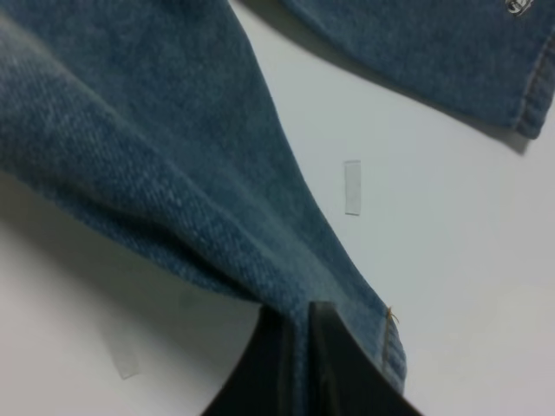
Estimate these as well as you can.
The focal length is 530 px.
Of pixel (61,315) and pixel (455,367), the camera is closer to pixel (61,315).
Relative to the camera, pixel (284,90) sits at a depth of 28 cm.
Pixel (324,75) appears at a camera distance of 28 cm.
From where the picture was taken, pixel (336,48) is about 29 cm away.
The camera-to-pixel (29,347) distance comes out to 23 cm.
